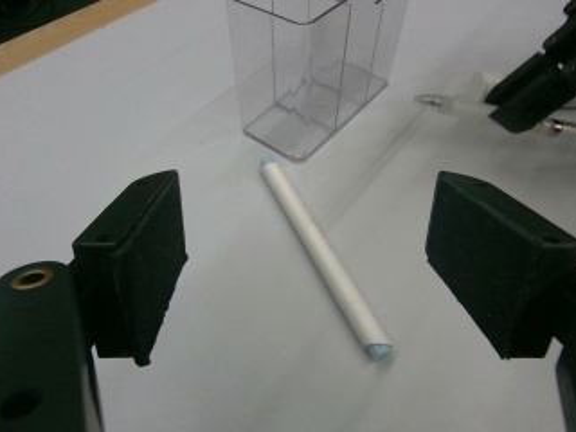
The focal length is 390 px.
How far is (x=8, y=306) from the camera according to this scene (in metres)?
0.063

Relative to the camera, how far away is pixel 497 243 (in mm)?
84

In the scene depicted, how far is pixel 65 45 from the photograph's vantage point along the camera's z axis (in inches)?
15.00

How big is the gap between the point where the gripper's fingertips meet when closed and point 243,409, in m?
0.118

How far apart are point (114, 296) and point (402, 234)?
0.199 meters

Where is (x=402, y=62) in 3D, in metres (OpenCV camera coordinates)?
(0.103, -0.140, 0.356)

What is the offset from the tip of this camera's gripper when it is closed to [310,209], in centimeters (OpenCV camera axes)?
(0.7, -0.6, 14.5)

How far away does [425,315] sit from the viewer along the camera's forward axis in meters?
0.212

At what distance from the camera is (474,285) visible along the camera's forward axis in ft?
0.306

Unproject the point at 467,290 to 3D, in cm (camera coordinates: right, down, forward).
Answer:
(4.4, 1.8, 9.7)

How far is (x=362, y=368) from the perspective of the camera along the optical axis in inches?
7.69

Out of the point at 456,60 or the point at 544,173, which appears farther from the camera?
the point at 456,60

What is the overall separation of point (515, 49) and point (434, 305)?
286 mm

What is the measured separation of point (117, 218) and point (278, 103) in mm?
192

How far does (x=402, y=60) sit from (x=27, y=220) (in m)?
0.329

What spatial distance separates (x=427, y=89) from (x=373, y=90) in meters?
0.052

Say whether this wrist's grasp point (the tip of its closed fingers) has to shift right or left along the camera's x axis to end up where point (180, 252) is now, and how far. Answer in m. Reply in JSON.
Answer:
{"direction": "left", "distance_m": 0.036}

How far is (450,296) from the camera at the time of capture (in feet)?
0.716

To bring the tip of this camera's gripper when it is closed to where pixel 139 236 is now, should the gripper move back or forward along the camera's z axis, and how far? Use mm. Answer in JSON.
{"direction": "back", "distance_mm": 35}

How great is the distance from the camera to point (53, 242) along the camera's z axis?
0.242 m

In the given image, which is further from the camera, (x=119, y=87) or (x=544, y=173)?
(x=119, y=87)

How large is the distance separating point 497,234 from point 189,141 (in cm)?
25.0

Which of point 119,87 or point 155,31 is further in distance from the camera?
point 155,31

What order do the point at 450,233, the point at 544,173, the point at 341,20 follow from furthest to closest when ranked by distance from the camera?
the point at 544,173
the point at 341,20
the point at 450,233

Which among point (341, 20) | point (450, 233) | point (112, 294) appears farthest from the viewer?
point (341, 20)

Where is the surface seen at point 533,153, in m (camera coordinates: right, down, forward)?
(0.177, -0.045, 0.284)

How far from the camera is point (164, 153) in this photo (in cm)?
28.8
